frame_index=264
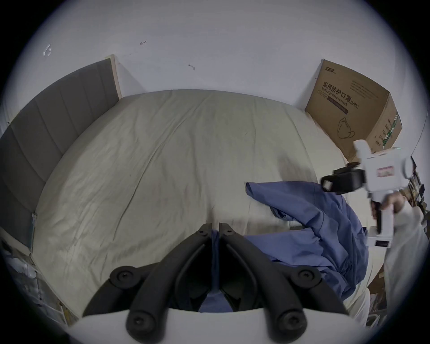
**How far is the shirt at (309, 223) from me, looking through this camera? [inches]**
8.3 inches.

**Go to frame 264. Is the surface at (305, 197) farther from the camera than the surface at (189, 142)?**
No.

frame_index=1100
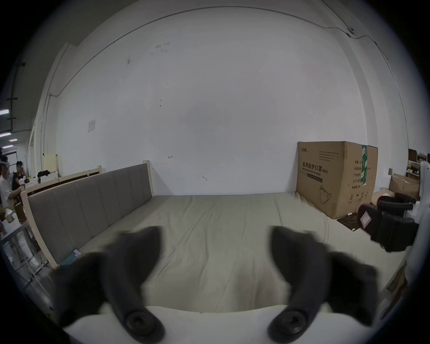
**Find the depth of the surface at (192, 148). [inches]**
46.1 inches.

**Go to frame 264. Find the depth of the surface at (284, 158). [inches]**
14.3 inches.

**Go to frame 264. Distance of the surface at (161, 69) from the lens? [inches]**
24.8 inches.

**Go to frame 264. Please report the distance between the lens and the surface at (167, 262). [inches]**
2.2 inches.

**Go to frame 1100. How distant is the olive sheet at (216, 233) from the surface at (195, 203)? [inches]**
17.6 inches.

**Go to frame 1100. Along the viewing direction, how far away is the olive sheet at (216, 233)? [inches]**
24.6 inches.

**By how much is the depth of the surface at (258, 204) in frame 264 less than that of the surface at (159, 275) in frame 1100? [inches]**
3.3 inches.

